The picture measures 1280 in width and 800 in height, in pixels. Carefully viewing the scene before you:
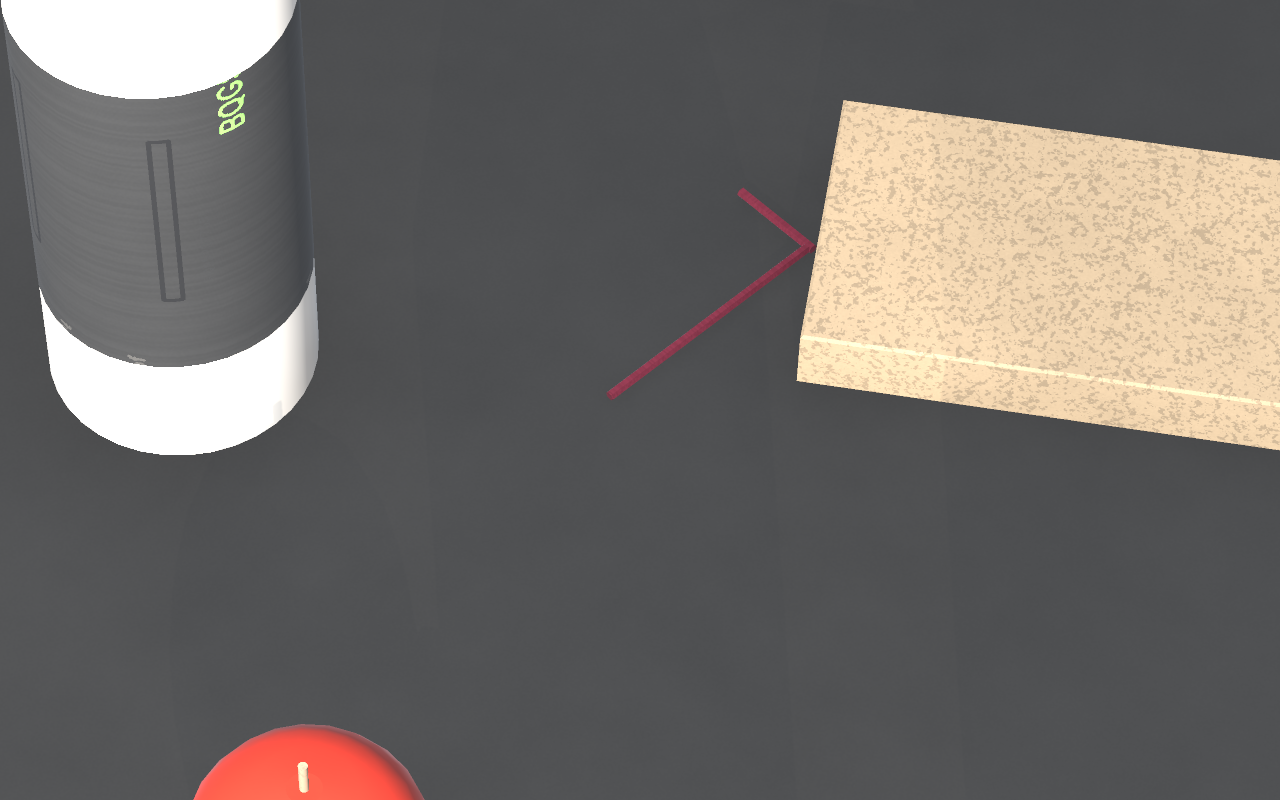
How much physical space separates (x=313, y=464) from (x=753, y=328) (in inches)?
5.22

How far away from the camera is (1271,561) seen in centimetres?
123.2

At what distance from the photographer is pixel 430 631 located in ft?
3.975

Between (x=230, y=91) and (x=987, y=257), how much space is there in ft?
0.802

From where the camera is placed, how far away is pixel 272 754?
1119 millimetres

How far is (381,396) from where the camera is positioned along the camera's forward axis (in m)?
1.259

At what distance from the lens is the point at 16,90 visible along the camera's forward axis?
1157 mm

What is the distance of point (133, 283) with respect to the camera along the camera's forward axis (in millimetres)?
1186

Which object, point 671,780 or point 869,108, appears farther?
point 869,108

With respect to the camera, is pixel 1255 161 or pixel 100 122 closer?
pixel 100 122

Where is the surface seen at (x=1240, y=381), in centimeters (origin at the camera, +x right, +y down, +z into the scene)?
(16.6, -0.5, 124.3)

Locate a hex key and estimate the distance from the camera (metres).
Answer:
(732, 302), 1.279 metres

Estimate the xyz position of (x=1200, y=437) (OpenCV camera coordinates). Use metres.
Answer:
(0.157, 0.010, 1.255)

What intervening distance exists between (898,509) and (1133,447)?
7.0 cm

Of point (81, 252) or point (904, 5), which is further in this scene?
point (904, 5)

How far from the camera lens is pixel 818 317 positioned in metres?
1.253

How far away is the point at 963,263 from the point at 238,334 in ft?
0.682

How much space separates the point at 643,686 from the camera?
1.202 m
